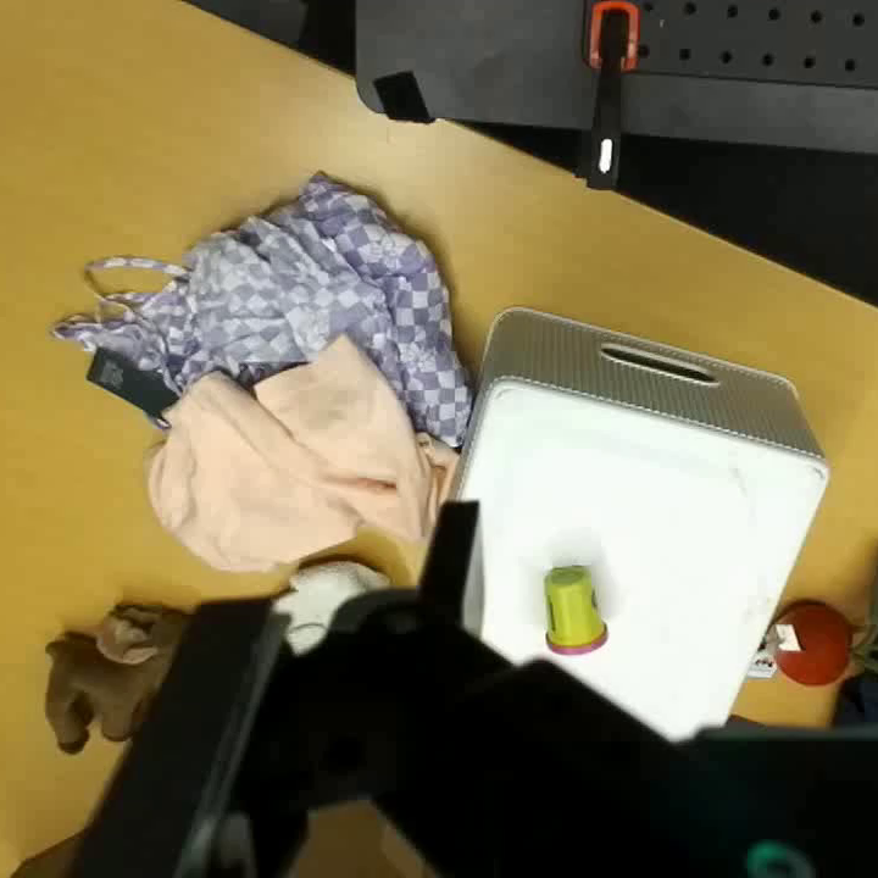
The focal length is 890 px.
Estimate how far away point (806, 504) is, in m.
0.68
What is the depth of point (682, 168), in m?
1.54
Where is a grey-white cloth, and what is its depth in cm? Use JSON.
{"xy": [314, 276], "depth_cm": 71.1}
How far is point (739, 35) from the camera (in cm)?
68.0
